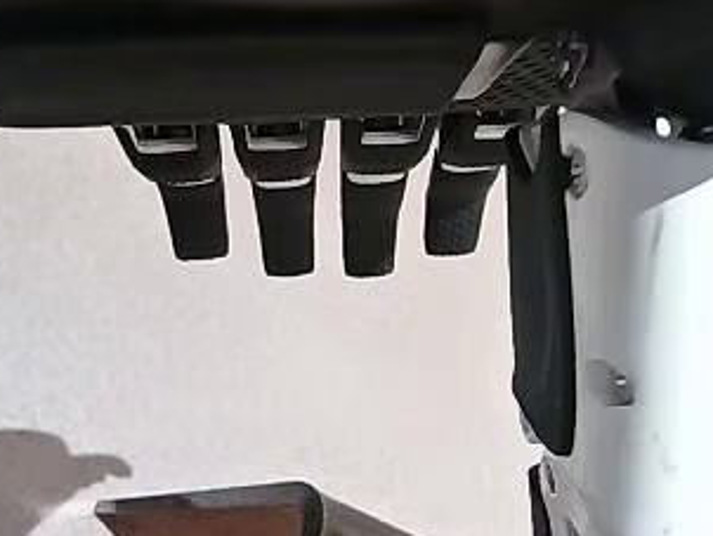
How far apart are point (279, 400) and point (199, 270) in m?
0.148

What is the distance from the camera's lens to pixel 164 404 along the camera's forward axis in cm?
64.8

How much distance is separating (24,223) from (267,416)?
10.92 inches

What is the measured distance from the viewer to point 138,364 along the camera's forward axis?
0.651 metres

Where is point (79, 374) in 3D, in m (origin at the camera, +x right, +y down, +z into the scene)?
(-0.232, 0.089, 0.616)

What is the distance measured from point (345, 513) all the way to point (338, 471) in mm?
449

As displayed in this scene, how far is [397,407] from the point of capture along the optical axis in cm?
79.5

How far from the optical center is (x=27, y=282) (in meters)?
0.627

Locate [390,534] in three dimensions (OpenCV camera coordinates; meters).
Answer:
(0.013, 0.105, 0.290)

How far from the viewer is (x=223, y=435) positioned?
0.668 meters

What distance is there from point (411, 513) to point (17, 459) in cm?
38.0

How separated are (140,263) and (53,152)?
12.9 centimetres

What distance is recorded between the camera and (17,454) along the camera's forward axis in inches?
22.08

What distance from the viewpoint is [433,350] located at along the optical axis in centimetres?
86.0

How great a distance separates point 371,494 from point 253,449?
0.133 m

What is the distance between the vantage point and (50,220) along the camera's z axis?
66.5 cm

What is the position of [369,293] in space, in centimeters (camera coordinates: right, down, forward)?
(1.3, 3.0, 84.4)

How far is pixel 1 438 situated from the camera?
56.0cm
